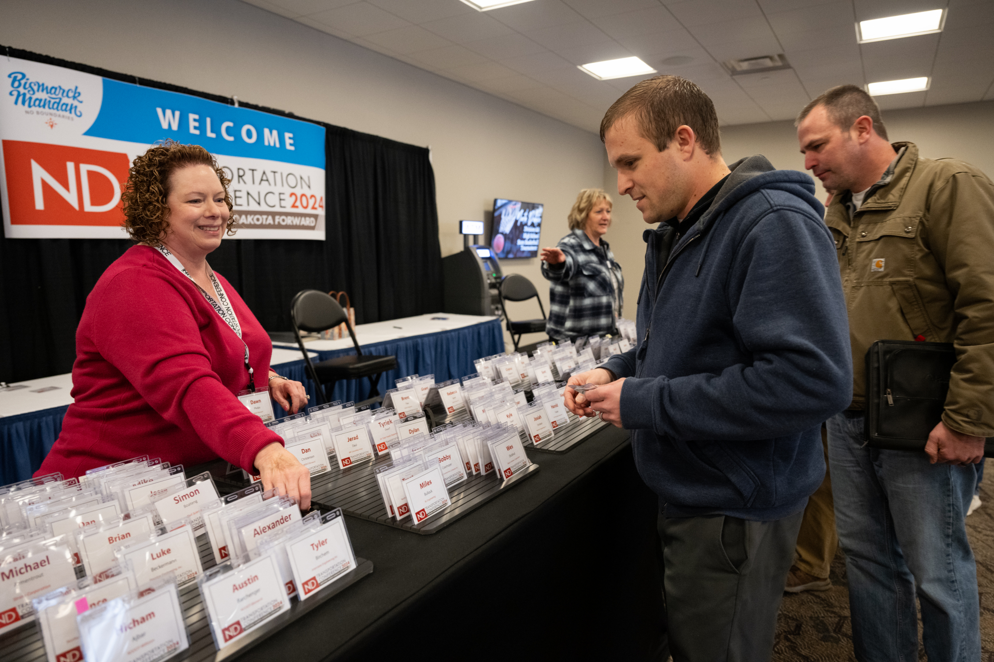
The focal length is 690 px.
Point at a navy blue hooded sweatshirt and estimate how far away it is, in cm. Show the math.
Position in the image: (738, 352)
Endpoints: (715, 513), (765, 159)
Apparent size = sqrt((765 - 715)^2 + (513 - 159)^2) = 358 px
Real size: about 62.5 cm
Distance = focal length * real size / apparent size = 690 * 62.5 / 358 = 120.5 cm
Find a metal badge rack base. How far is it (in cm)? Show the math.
Position in the image: (373, 507)
Endpoints: (311, 491), (532, 476)
Apparent size = sqrt((532 - 311)^2 + (491 - 476)^2) = 222 px
Real size: about 45.3 cm
Distance = focal length * real size / apparent size = 690 * 45.3 / 222 = 140.8 cm
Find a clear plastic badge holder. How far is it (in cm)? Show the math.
Position in the image: (243, 596)
Endpoints: (211, 623), (278, 567)
Apparent size = sqrt((278 - 211)^2 + (623 - 567)^2) = 87 px
Real size: about 12.5 cm
Distance = focal length * real size / apparent size = 690 * 12.5 / 87 = 99.1 cm
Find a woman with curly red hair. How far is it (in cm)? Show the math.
Position in the image: (172, 340)
Endpoints: (163, 144), (181, 463)
Apparent size = sqrt((181 - 163)^2 + (463 - 144)^2) = 320 px
Real size: about 71.2 cm
Distance = focal length * real size / apparent size = 690 * 71.2 / 320 = 153.5 cm
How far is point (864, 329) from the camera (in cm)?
181.8
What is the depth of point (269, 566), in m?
1.023
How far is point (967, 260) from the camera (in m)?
1.599
